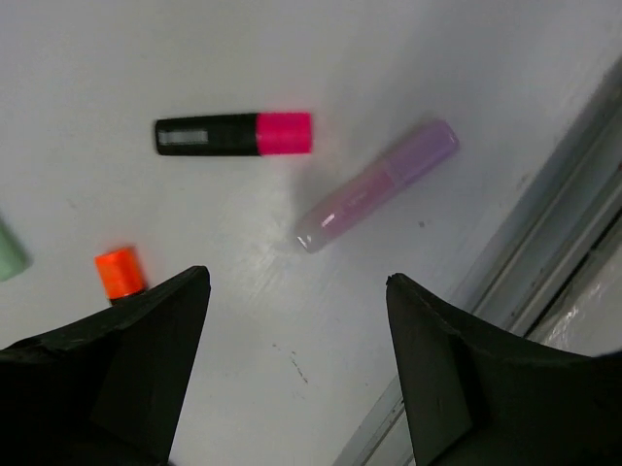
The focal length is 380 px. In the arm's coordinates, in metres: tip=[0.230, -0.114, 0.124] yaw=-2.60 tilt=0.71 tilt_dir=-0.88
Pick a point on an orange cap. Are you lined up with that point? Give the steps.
Orange cap: at (118, 266)
Where the gripper would land if it went straight down: (324, 231)
Offset right in the picture ≈ -0.146 m
Offset up in the picture ≈ -0.028 m
Picture right, in the arm's axes = (cos(yaw), sin(yaw)) = (cos(-2.60), sin(-2.60)) = (-0.857, -0.516)
Picture up, in the arm's axes = (-sin(yaw), cos(yaw)) = (0.516, -0.857)
Move = offset right * picture right + offset up * picture up = -0.146 * (-0.857, -0.516) + (-0.028) * (0.516, -0.857) = (0.111, 0.099) m
New position = tip + move = (0.230, -0.114) + (0.111, 0.099) = (0.341, -0.015) m
Length of the move = sqrt(0.111^2 + 0.099^2) = 0.149 m
Lined up (within 0.02 m)? 0.149 >= 0.02, so no
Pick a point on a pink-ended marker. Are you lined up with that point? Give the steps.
Pink-ended marker: at (431, 145)
Where the gripper would land if it went straight down: (324, 231)
Offset right in the picture ≈ 0.066 m
Offset up in the picture ≈ 0.057 m
Picture right, in the arm's axes = (cos(yaw), sin(yaw)) = (cos(-2.60), sin(-2.60)) = (-0.857, -0.516)
Picture up, in the arm's axes = (-sin(yaw), cos(yaw)) = (0.516, -0.857)
Move = offset right * picture right + offset up * picture up = 0.066 * (-0.857, -0.516) + 0.057 * (0.516, -0.857) = (-0.027, -0.083) m
New position = tip + move = (0.230, -0.114) + (-0.027, -0.083) = (0.203, -0.197) m
Length of the move = sqrt((-0.027)^2 + (-0.083)^2) = 0.087 m
Lined up (within 0.02 m)? 0.087 >= 0.02, so no
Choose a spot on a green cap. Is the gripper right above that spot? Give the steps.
Green cap: at (14, 261)
Where the gripper would land if it went straight down: (324, 231)
Offset right in the picture ≈ -0.236 m
Offset up in the picture ≈ -0.029 m
Picture right, in the arm's axes = (cos(yaw), sin(yaw)) = (cos(-2.60), sin(-2.60)) = (-0.857, -0.516)
Picture up, in the arm's axes = (-sin(yaw), cos(yaw)) = (0.516, -0.857)
Move = offset right * picture right + offset up * picture up = -0.236 * (-0.857, -0.516) + (-0.029) * (0.516, -0.857) = (0.187, 0.147) m
New position = tip + move = (0.230, -0.114) + (0.187, 0.147) = (0.417, 0.033) m
Length of the move = sqrt(0.187^2 + 0.147^2) = 0.238 m
Lined up (within 0.02 m)? 0.238 >= 0.02, so no
